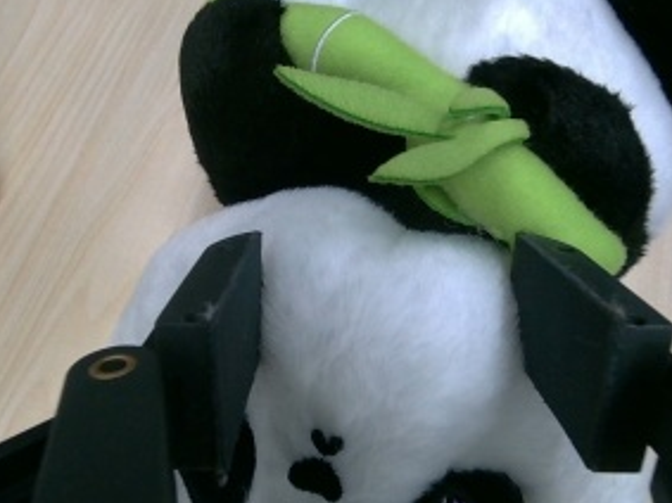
Can you tell how far the spot at (369, 459) is from the camera (cm)? Number only.

8.6

what is distance of the spot at (433, 207) to the camera
[cm] Number only.

9.8

From the spot at (506, 77), how far is the spot at (369, 459) (cm)? Number only.

7.7

Estimate depth: the spot at (587, 98). [cm] Number only.

9.7

distance camera the spot at (371, 314)
[cm] Number only.

8.9

